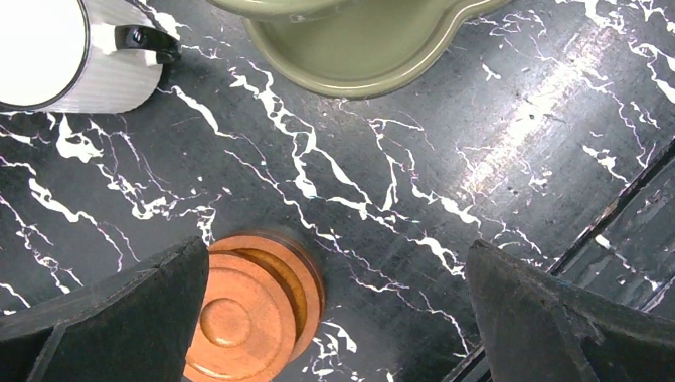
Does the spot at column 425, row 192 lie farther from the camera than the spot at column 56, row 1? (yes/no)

Yes

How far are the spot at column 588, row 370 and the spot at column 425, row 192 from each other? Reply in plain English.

As the crow flies, the spot at column 588, row 370 to the spot at column 425, row 192 is 0.259 m.

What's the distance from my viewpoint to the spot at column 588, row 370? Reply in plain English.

The scene depth at the spot at column 588, row 370 is 0.075 m.

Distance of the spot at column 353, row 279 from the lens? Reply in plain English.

The spot at column 353, row 279 is at a depth of 0.347 m.

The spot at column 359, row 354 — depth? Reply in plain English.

The distance from the camera to the spot at column 359, row 354 comes out to 0.355 m.

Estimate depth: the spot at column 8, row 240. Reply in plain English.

In camera coordinates, the spot at column 8, row 240 has a depth of 0.373 m.

